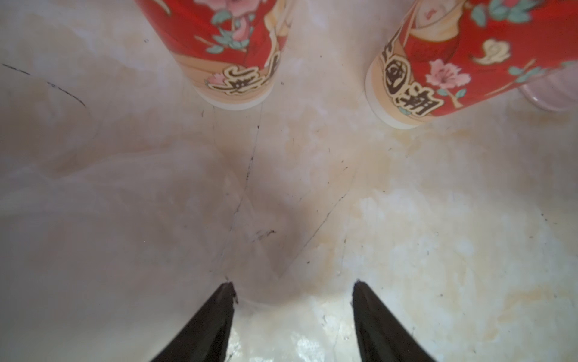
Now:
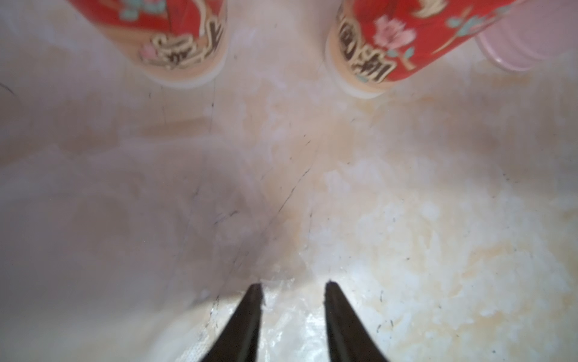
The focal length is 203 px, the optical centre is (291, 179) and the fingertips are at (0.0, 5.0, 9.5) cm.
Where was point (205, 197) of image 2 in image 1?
[245, 214]
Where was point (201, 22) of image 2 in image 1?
[269, 56]
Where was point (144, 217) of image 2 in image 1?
[186, 230]
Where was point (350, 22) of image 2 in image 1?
[400, 60]
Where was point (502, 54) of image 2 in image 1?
[539, 94]
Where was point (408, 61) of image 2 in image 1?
[457, 100]
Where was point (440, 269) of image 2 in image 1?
[475, 310]
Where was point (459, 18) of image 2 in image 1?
[521, 68]
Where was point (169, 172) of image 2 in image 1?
[212, 187]
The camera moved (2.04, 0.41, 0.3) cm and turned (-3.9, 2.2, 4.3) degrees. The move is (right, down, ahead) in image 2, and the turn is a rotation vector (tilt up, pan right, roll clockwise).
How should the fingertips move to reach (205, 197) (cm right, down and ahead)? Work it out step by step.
Same point in image 1: (245, 214)
Lens distortion: small
Without the rotation = (245, 214) rotated by (3.9, -2.2, -4.3) degrees = (239, 204)
Shift in x = 239 - 205 = 34 px
Pixels from centre = 239 - 291 = -52 px
Depth = (focal length · move right - pixels from centre · move ahead) / shift = (203 · 2.04 - (-52) · 0.3) / 34 = (414.12 - (-15.6)) / 34 = 429.72 / 34 = 12.6 cm
Right of the camera = (x - centre x) · depth / focal length = (205 - 291) · 12.6 / 203 = -5.3 cm
Down from the camera = (y - centre y) · depth / focal length = (197 - 179) · 12.6 / 203 = 1.1 cm
Offset = (right, down, depth) - fingertips = (-5.3, 1.1, 12.6) - (0.0, 5.0, 9.5) = (-5.3, -3.9, 3.1) cm
If I closed now, would that point be between the fingertips? no
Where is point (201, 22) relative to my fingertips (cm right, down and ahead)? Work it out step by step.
Same point in image 1: (269, 56)
Lens distortion: small
Without the rotation = (269, 56) rotated by (3.9, -2.2, -4.3) degrees = (250, 38)
Shift in x = 250 - 201 = 49 px
Pixels from centre = 250 - 291 = -41 px
Depth = (focal length · move right - pixels from centre · move ahead) / shift = (203 · 2.04 - (-41) · 0.3) / 49 = (414.12 - (-12.3)) / 49 = 426.42 / 49 = 8.7 cm
Right of the camera ≈ -3.9 cm
Down from the camera ≈ -6.3 cm
Offset = (right, down, depth) - fingertips = (-3.9, -6.3, 8.7) - (0.0, 5.0, 9.5) = (-3.9, -11.3, -0.8) cm
If I closed now, would that point be between the fingertips? no
